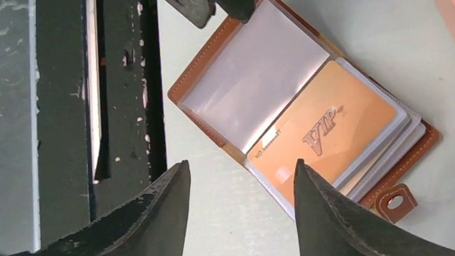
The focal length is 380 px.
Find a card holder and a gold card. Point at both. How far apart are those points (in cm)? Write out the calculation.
Card holder: pixel (232, 110), depth ≈ 26.6 cm
Gold card: pixel (339, 115), depth ≈ 23.7 cm
Offset in the image plane ≈ 6.7 cm
Depth offset = 26.6 - 23.7 = 2.9 cm
Straight-line distance = sqrt(offset in the image plane^2 + depth offset^2) = sqrt(6.7^2 + 2.9^2) = 7.3 cm
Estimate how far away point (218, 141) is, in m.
0.270
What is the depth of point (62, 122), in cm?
33.9
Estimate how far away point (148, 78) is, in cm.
31.7
